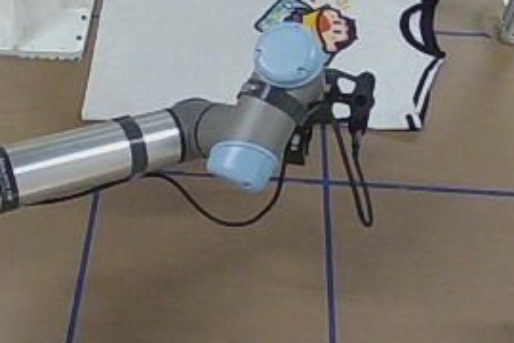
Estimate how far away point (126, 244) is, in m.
1.160
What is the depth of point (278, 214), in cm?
119.8
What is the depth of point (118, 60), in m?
1.401
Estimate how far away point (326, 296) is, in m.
1.110
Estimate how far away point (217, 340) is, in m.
1.063
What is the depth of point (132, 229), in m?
1.181
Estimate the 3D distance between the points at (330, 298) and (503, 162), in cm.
43.3
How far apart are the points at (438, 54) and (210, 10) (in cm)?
47.7
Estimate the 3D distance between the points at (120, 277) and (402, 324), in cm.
44.6
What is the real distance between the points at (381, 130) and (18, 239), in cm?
68.2
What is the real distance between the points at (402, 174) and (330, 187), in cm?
13.4
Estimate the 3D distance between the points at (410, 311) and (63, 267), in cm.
55.2
